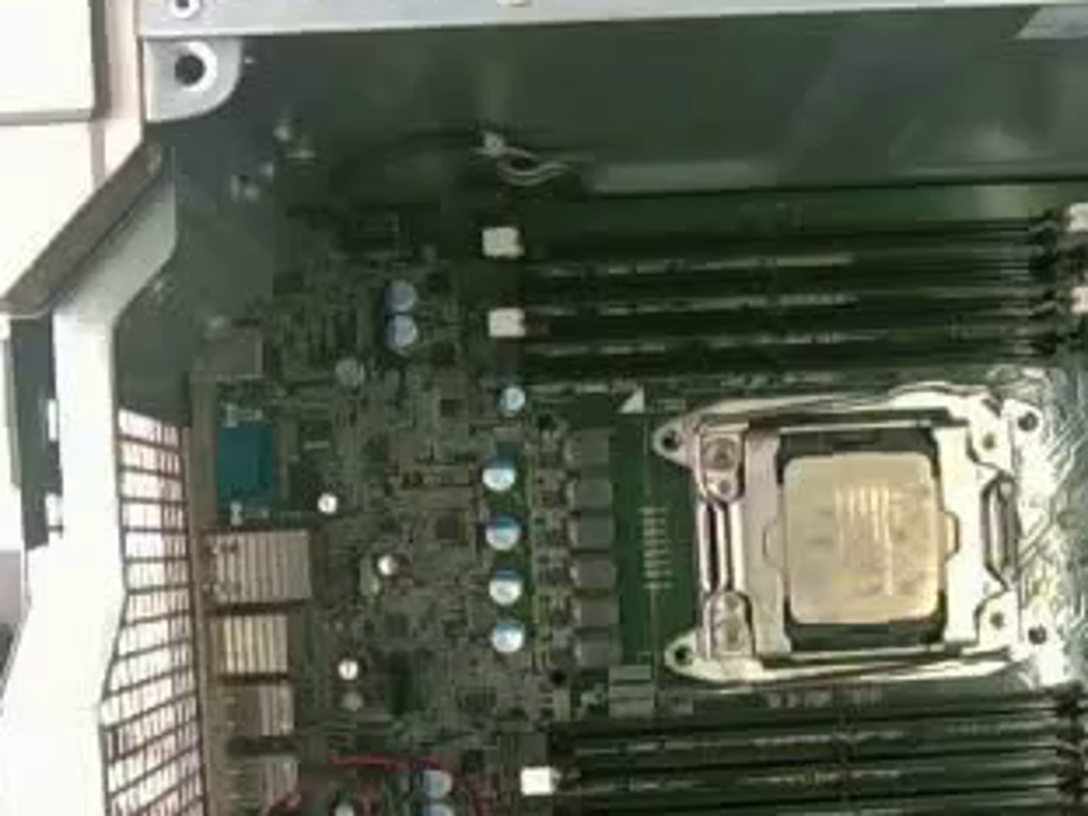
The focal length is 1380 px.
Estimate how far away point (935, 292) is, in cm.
35.8
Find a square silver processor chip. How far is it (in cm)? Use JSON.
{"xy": [862, 513], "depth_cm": 35.5}
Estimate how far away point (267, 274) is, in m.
0.30
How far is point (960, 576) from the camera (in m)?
0.36
